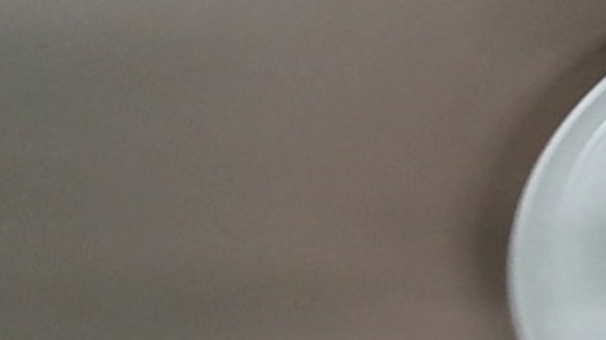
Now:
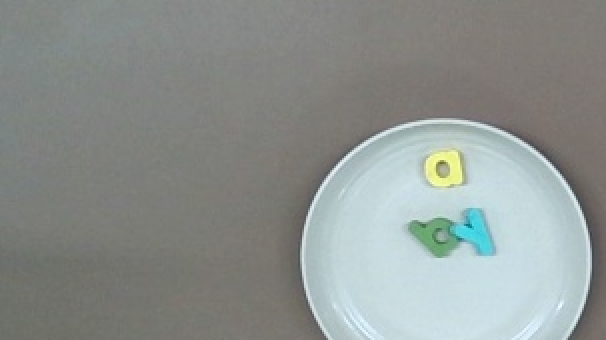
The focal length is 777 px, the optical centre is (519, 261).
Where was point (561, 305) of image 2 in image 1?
out of view
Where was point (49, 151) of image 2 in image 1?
[22, 93]
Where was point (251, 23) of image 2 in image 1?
out of view
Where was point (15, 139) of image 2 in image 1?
out of view
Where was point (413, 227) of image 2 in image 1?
out of view
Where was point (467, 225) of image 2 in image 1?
out of view
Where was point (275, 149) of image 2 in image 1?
[440, 66]
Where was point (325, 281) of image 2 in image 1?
[543, 299]
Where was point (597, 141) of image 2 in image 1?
out of view
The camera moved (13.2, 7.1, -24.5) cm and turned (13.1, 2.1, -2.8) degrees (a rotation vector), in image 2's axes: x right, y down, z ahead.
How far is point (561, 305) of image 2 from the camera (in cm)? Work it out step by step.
Same point in image 1: out of view, so can't triangulate
Estimated depth ≈ 55.0 cm
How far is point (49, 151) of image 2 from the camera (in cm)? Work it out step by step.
Same point in image 1: (22, 93)
Lens distortion: small
Without the rotation = (22, 93) rotated by (-13.1, -2.1, 2.8) degrees = (-1, 247)
Shift in y = 247 − 151 = 96 px
Pixels from centre = 247 − 261 = -14 px
Depth = (focal length × move down − pixels from centre × move ahead) ÷ shift = (777 × 7.1 − (-14) × (-24.5)) ÷ 96 = (5516.7 − 343) ÷ 96 = 5173.7 ÷ 96 = 53.9 cm
